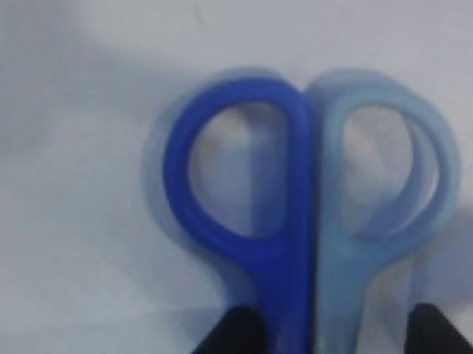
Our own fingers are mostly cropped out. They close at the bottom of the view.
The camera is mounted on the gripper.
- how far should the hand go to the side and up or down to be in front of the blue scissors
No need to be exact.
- Left: 4 millimetres; up: 18 millimetres.
